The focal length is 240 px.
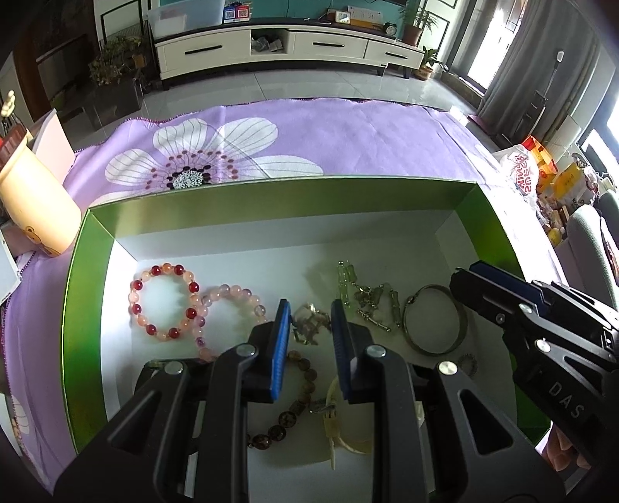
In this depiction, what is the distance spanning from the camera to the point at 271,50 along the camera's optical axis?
3.899ft

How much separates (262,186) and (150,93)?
1788 mm

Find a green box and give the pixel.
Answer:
(74, 310)

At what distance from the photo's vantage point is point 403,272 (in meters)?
0.182

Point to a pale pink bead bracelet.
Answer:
[240,294]

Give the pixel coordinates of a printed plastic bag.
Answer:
(518,170)

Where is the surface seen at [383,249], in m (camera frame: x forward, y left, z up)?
(0.189, -0.061, -0.003)

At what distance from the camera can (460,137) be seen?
1.092ft

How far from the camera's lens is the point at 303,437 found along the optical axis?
11.5 centimetres

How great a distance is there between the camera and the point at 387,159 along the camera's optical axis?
257 millimetres

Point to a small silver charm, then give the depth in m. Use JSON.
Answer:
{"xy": [310, 319], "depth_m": 0.155}

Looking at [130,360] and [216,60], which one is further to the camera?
[216,60]

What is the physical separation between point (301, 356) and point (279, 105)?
308mm

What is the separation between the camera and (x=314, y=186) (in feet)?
0.419

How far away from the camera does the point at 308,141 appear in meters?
0.254

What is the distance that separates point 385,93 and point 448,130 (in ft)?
4.540

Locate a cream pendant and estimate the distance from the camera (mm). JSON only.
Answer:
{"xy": [337, 426], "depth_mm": 106}

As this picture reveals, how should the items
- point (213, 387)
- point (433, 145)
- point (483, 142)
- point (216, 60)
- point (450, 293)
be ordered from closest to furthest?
point (213, 387)
point (450, 293)
point (433, 145)
point (216, 60)
point (483, 142)

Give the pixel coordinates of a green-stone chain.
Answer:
(364, 294)

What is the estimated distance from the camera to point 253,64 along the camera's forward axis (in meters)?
1.229

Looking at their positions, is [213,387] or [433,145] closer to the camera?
[213,387]

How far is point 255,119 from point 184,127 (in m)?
0.095

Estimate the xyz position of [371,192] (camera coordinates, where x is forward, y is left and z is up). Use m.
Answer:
(0.141, -0.038, 0.033)
